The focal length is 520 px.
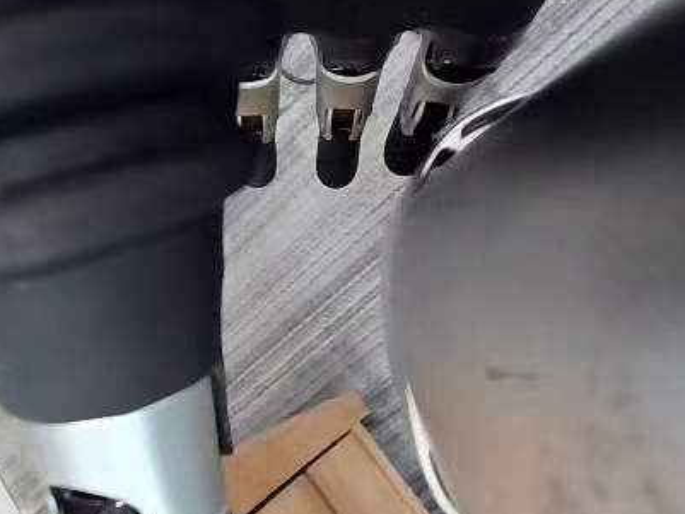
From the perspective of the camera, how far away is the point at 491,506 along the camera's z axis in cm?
7.0

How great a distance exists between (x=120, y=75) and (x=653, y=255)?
5.8 cm

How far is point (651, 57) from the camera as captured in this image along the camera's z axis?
3.36 inches

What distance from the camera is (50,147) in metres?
0.043

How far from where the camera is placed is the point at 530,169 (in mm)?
86

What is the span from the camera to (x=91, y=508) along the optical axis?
0.183 feet

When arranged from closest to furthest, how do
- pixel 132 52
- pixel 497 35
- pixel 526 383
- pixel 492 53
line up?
pixel 132 52
pixel 526 383
pixel 497 35
pixel 492 53

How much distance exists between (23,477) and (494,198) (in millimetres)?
936

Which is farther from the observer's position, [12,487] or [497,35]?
[12,487]

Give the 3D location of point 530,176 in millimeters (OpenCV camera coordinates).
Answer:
(28, -12, 85)

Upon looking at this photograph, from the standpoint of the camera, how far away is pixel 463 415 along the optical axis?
0.069m

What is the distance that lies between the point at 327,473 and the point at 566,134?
36.2 centimetres

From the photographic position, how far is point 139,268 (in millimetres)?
50

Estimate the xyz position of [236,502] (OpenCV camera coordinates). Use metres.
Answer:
(-0.055, 0.130, 0.259)

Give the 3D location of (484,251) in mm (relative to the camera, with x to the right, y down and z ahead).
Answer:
(21, -1, 82)

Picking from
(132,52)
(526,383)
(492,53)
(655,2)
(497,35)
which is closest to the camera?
(132,52)

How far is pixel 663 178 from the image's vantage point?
7.3cm

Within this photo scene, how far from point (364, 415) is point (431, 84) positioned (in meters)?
0.509

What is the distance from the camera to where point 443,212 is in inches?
3.91

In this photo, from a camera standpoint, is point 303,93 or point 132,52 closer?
point 132,52

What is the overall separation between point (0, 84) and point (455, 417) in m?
0.063

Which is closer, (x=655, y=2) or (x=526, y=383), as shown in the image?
(x=526, y=383)

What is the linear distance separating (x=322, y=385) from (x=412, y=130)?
20.49 inches
